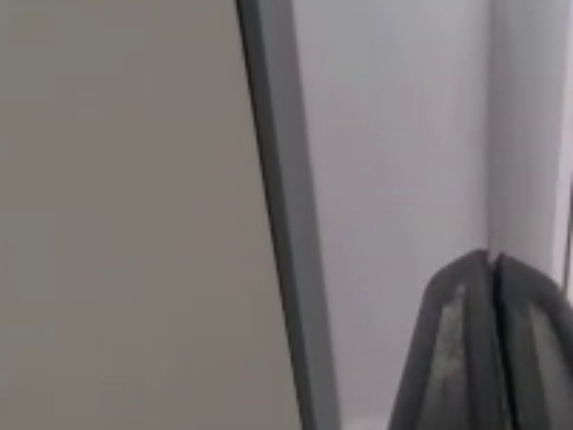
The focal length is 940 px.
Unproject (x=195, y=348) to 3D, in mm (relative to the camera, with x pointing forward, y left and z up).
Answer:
(657, 61, -95)

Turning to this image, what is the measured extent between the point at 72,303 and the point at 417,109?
0.373m

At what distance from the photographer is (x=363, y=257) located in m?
0.941

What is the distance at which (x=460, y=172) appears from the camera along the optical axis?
0.884m

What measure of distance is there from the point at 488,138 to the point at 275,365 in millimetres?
333

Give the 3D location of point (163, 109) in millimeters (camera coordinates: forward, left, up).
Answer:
(560, 67, 59)

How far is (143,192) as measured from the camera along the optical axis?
1.934ft

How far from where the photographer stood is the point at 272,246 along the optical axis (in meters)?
0.612

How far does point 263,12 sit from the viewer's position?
21.81 inches

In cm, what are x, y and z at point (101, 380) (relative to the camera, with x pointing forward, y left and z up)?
(67.4, 12.9, -11.9)

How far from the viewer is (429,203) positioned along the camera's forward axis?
90.5 cm

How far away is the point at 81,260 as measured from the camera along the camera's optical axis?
2.026 ft

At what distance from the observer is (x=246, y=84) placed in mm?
551

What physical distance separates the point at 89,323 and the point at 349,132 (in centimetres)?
33.0

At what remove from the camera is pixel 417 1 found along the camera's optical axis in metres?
0.801

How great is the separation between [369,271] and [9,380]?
0.398m
